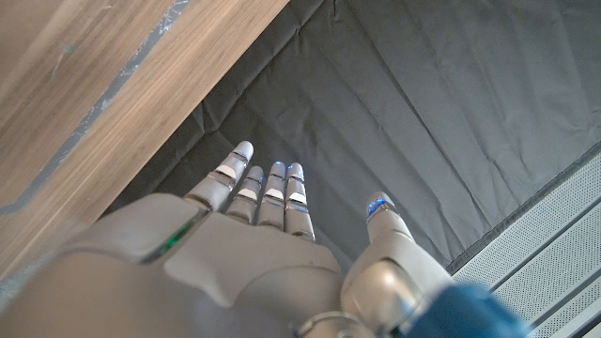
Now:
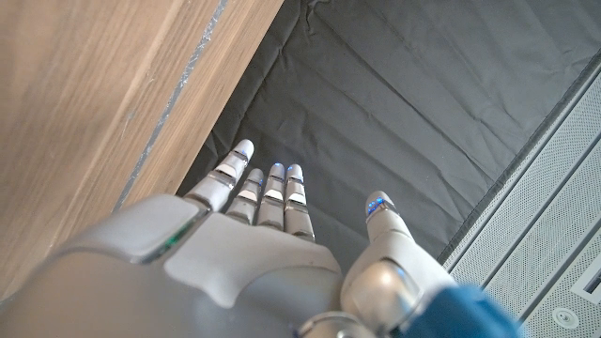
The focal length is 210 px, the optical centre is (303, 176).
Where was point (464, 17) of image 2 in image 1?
[503, 46]
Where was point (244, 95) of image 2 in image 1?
[247, 70]
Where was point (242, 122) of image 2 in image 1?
[239, 100]
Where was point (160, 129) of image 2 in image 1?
[124, 81]
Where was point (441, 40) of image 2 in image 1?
[473, 66]
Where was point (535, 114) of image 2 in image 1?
[549, 168]
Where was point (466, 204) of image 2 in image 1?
[458, 244]
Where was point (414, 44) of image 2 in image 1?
[444, 62]
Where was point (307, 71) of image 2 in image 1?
[323, 62]
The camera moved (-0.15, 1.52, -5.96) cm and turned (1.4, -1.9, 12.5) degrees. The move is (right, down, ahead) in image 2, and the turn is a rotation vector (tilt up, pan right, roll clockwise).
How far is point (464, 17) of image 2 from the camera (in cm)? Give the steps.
In image 1: (503, 46)
Lens distortion: small, but non-square pixels can throw off triangulation
Estimated depth ≈ 56.9 cm
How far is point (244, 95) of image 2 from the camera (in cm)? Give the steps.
In image 1: (247, 70)
Lens distortion: small, but non-square pixels can throw off triangulation
Estimated depth ≈ 54.1 cm
